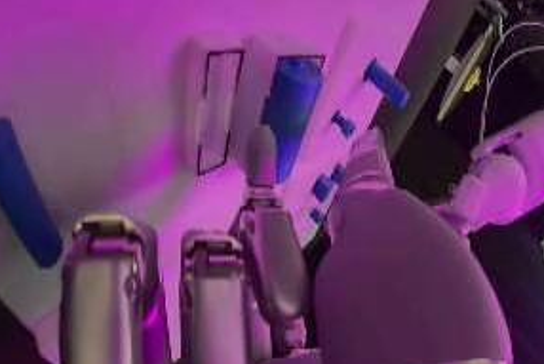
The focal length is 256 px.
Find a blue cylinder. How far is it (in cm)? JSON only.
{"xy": [289, 113], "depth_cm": 13.0}
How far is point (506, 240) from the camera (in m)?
1.815
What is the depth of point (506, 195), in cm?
31.2
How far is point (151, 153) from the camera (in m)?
0.108
